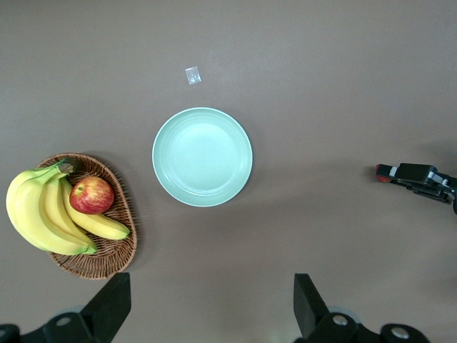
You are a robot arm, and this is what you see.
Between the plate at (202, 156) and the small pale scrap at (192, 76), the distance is one hundred fifty-eight millimetres.
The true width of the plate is one hundred ninety-nine millimetres.
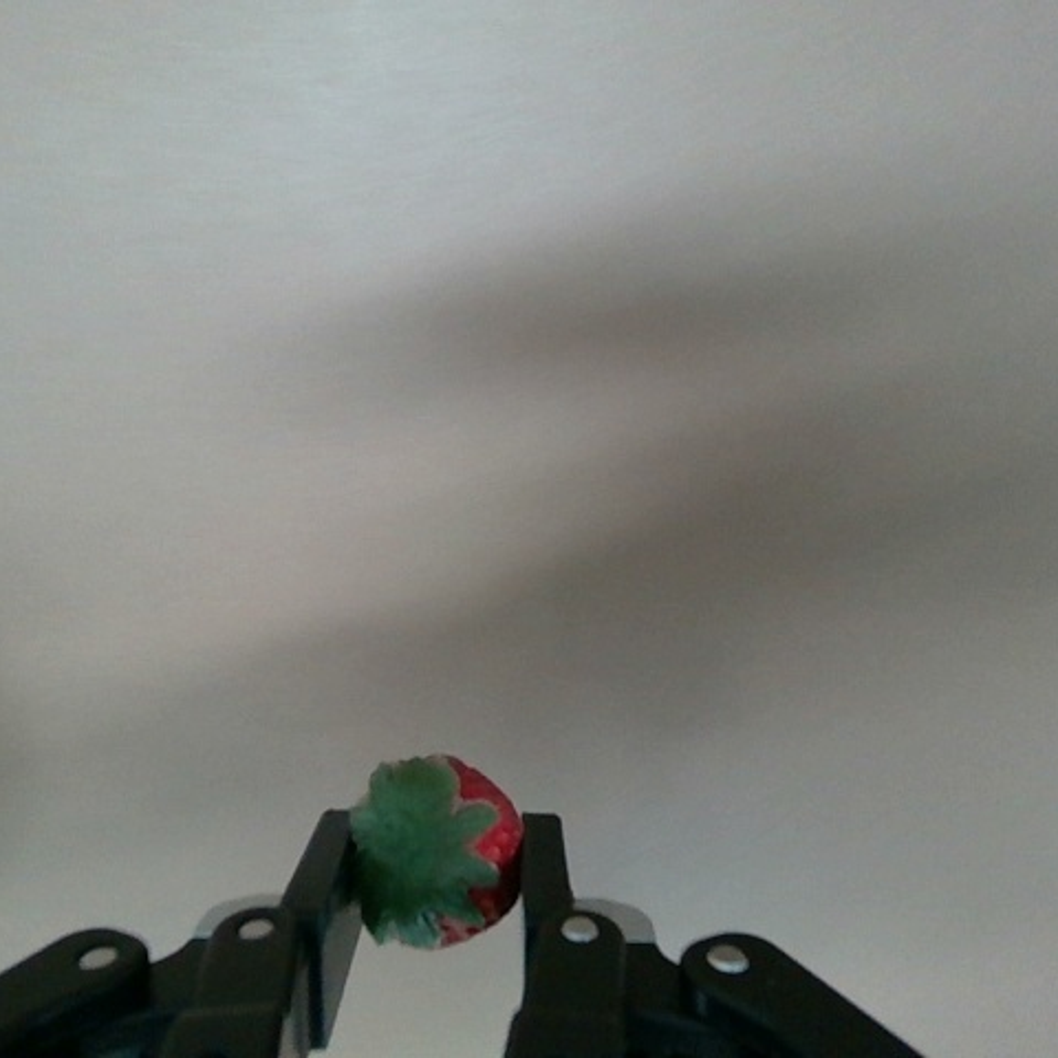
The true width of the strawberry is twenty-eight millimetres.
